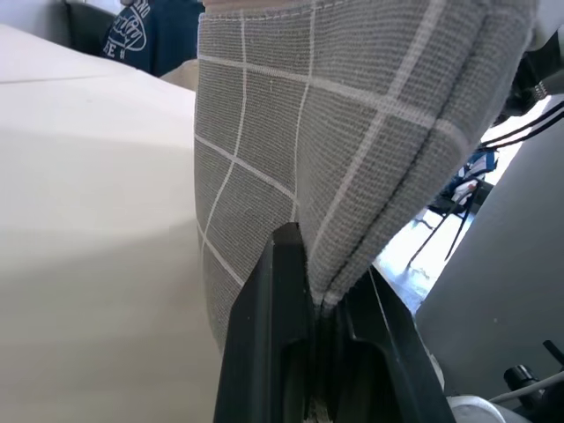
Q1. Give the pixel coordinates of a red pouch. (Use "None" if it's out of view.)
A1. None

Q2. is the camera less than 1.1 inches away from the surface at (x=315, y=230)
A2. No.

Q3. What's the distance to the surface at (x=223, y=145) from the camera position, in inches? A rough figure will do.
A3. 6

